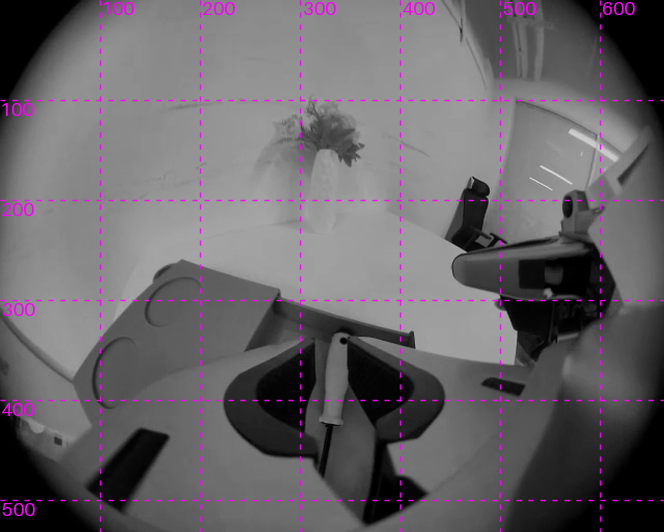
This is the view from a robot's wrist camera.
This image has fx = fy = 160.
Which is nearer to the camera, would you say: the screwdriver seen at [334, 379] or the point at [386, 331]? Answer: The screwdriver seen at [334, 379] is nearer the lens.
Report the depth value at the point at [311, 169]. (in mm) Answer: Depth: 401 millimeters.
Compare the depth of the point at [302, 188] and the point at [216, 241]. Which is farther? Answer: My answer is the point at [302, 188].
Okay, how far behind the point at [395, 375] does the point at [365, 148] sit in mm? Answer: By about 396 millimeters.
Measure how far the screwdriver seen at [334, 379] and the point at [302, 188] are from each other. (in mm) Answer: approx 446 millimeters
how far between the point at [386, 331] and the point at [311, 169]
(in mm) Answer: It's about 434 millimeters.
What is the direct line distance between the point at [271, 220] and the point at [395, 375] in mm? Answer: Roughly 449 millimeters in a straight line.
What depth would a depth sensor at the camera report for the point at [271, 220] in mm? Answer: Maybe 421 millimeters.
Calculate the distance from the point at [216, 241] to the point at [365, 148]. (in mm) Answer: 535 millimeters or so.
